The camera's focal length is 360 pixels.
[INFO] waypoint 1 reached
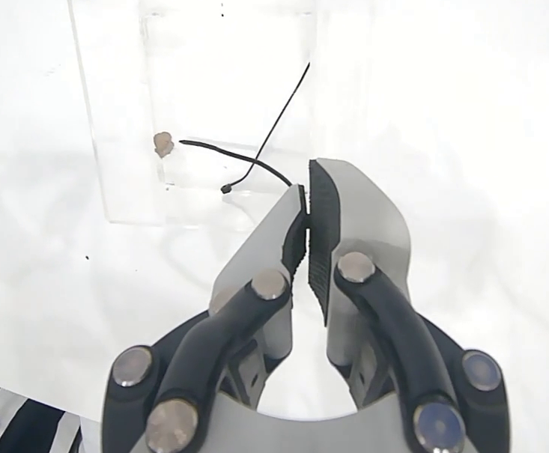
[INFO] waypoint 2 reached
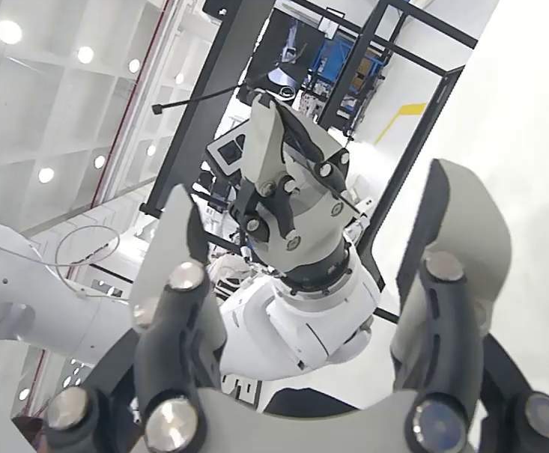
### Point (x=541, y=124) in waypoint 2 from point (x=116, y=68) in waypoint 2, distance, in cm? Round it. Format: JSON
{"estimate_cm": 473}

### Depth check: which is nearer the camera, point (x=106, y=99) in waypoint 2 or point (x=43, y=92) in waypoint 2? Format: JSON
{"estimate": "point (x=43, y=92) in waypoint 2"}

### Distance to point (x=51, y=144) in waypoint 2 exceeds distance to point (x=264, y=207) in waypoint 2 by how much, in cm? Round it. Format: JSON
{"estimate_cm": 367}

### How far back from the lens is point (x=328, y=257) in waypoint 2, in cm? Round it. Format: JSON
{"estimate_cm": 27}

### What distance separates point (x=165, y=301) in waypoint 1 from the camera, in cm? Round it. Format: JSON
{"estimate_cm": 24}

